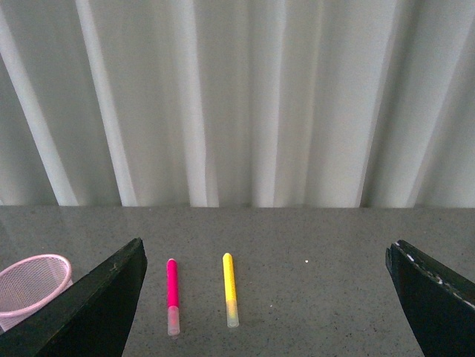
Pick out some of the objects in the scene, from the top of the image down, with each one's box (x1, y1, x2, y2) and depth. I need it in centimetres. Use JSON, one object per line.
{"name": "yellow marker", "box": [223, 253, 239, 328], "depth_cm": 40.4}
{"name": "pink mesh basket", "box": [0, 254, 72, 331], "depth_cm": 37.7}
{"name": "pink marker", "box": [167, 259, 180, 336], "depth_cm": 42.6}

